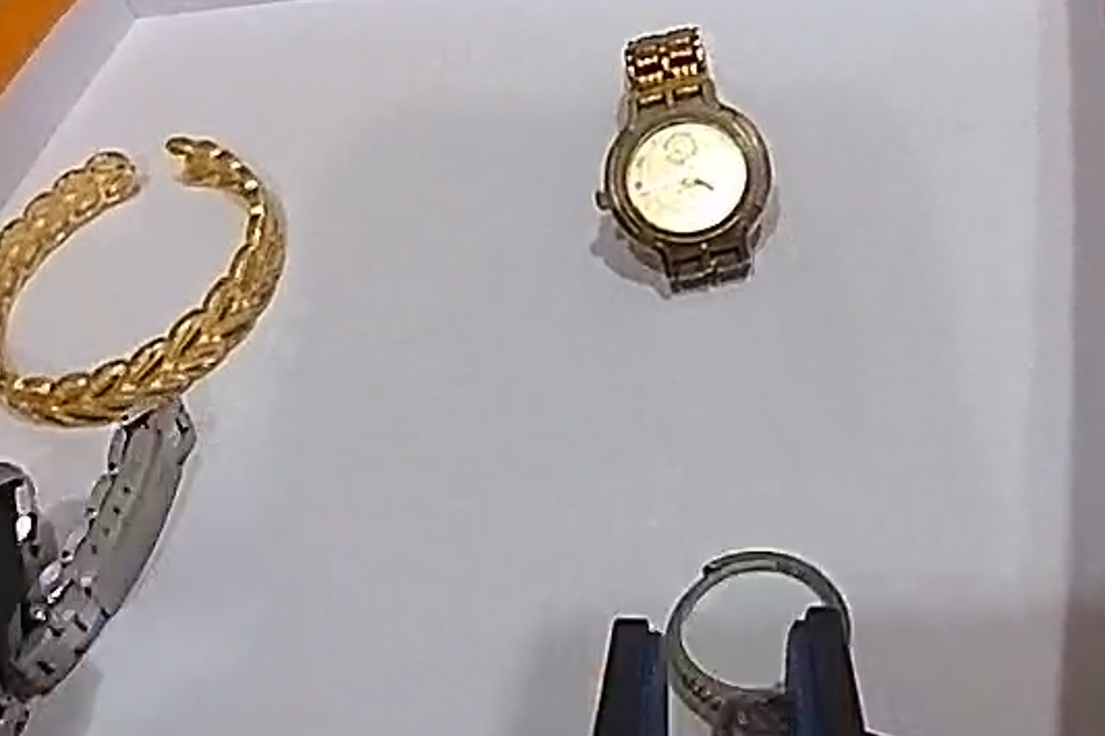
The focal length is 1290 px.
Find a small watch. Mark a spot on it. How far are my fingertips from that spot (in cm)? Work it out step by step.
Where the fingertips would meet: at (739, 700), depth ≈ 12.9 cm
Small watch: at (681, 193), depth ≈ 17.4 cm
Forward = object depth − fingertip depth = 17.4 − 12.9 = 4.5 cm
Right of the fingertips ≈ -0.8 cm
Down from the fingertips ≈ -5.7 cm
Straight-line distance = √(forward² + right² + down²) = √(4.5² + (-0.8)² + (-5.7)²) = 7.3 cm
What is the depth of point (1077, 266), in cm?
16.7
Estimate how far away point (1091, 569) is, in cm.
13.8
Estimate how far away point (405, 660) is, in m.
0.147
